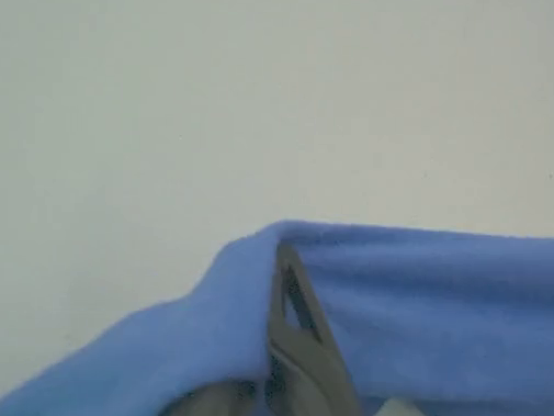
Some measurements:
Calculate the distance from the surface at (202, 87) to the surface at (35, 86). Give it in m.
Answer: The distance is about 0.057 m.
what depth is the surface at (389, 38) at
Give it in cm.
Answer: Estimated at 20.2 cm.
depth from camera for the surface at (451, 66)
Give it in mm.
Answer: Looks like 210 mm.
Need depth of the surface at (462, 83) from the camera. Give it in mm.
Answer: 214 mm or so.
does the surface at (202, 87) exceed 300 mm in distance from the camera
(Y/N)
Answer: N
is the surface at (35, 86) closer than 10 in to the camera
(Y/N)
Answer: Y
